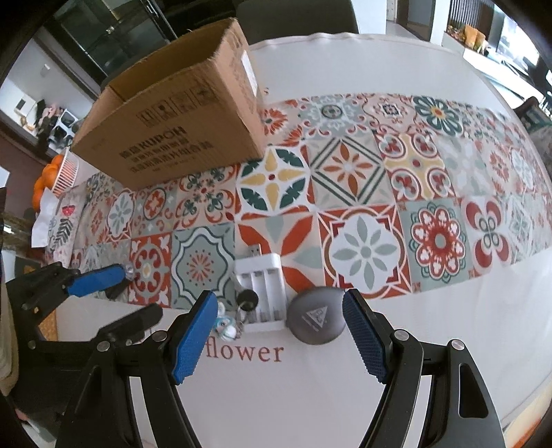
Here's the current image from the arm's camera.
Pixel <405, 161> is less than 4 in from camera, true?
no
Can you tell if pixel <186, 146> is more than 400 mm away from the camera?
no
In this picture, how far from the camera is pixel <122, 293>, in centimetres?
about 25.2 cm
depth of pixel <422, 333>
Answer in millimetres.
about 165 mm
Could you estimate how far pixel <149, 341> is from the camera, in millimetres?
about 67 mm
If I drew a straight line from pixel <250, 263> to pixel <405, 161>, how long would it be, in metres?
about 0.218 m
